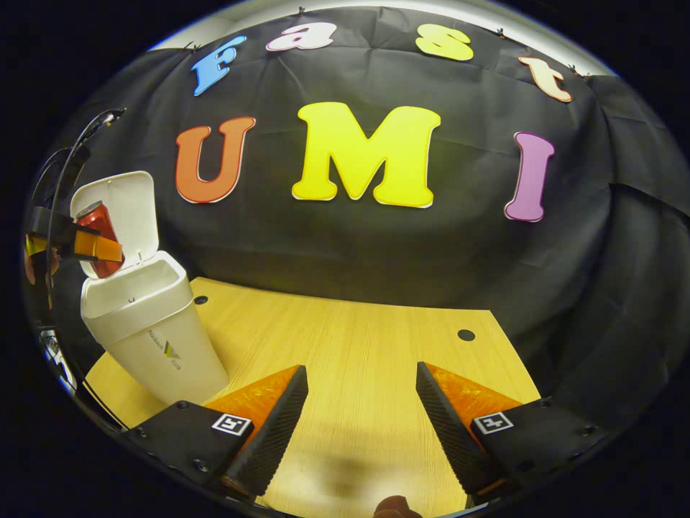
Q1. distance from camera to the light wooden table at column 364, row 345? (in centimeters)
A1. 50.9 centimeters.

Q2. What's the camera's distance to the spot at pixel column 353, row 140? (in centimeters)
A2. 48.9 centimeters.

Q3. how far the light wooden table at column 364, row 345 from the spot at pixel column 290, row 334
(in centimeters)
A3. 18.5 centimeters.

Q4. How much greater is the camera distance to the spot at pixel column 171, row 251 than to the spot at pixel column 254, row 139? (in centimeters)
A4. 15.1 centimeters.

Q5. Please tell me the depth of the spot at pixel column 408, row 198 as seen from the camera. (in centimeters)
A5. 52.9 centimeters.

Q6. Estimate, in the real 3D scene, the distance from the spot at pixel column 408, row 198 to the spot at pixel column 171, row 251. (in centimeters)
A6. 81.4 centimeters.

